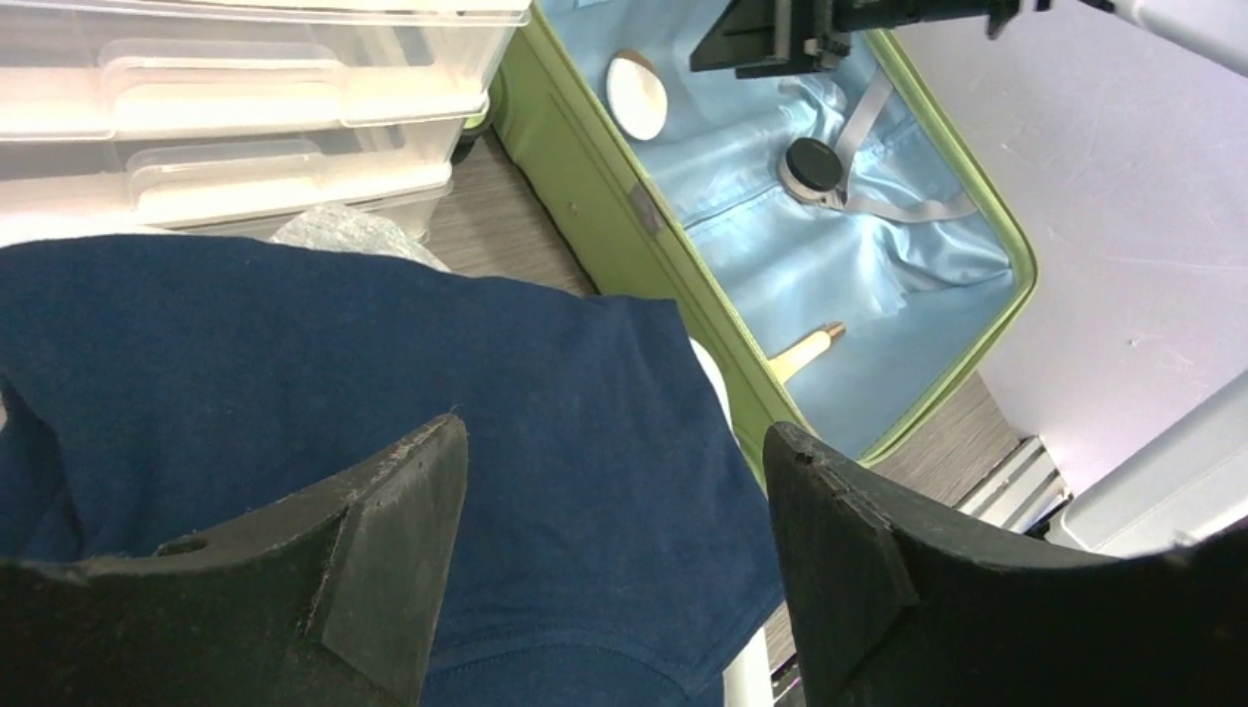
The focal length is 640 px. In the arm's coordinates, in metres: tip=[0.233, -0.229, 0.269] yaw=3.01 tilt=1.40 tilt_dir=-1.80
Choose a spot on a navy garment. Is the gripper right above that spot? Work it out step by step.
Navy garment: at (222, 364)
Spot straight below the gripper: (470, 531)
Offset right in the image ~ -0.092 m
Offset up in the image ~ 0.045 m
Image right, in the arm's axes = (cos(yaw), sin(yaw)) = (cos(3.01), sin(3.01)) = (-0.991, 0.131)
Image up, in the arm's axes = (-sin(yaw), cos(yaw)) = (-0.131, -0.991)
Move = offset right * image right + offset up * image up = -0.092 * (-0.991, 0.131) + 0.045 * (-0.131, -0.991) = (0.085, -0.057) m
Target = tip + move = (0.233, -0.229) + (0.085, -0.057) = (0.318, -0.286) m
Distance to move = sqrt(0.085**2 + (-0.057)**2) = 0.102 m
Lined up (within 0.02 m)? 0.102 >= 0.02, so no
